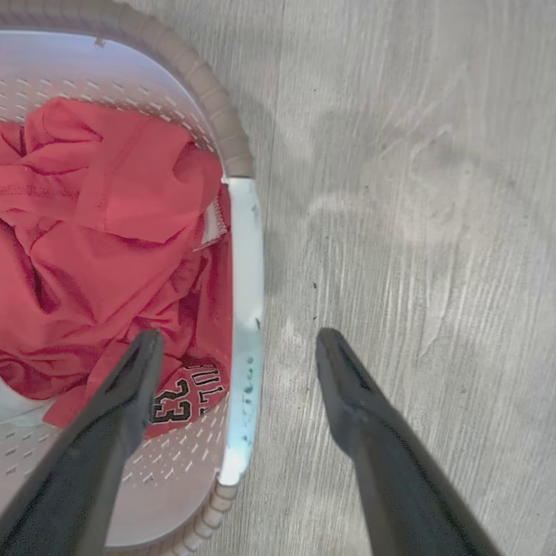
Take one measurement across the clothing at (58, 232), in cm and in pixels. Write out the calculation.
Physical size ≈ 21.1 cm
Opposite edges: (42, 412), (70, 100)
Apparent size = √((70 − 42)² + (412 − 100)²) = 313 px
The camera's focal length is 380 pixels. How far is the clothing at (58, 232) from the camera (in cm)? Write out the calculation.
Depth = focal length × physical size ÷ apparent size = 380 × 21.1 ÷ 313 = 25.6 cm
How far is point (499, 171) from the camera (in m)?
0.27
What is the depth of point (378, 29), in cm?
26.9
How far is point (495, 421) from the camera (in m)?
0.29
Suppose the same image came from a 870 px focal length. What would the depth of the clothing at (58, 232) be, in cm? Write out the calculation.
Depth = focal length × physical size ÷ apparent size = 870 × 21.1 ÷ 313 = 58.6 cm
